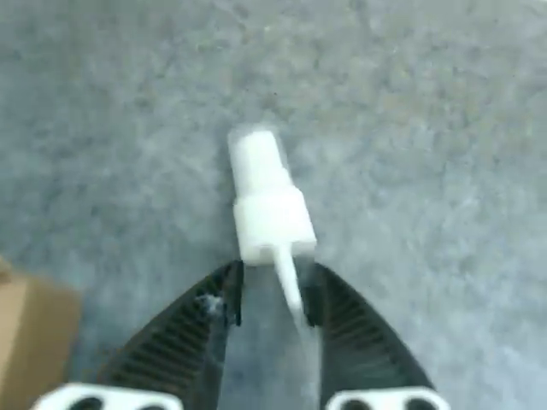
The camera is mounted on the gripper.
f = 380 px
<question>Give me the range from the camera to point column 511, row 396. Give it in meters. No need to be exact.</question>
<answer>0.12 meters</answer>
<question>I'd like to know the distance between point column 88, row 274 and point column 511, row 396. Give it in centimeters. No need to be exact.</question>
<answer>13 centimeters</answer>
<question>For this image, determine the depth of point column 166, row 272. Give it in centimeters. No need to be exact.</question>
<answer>11 centimeters</answer>
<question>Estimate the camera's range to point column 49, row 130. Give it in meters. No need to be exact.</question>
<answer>0.12 meters</answer>
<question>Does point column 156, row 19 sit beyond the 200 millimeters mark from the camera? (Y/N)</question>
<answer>N</answer>
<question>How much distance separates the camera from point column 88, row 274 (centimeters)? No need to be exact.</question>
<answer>11 centimeters</answer>
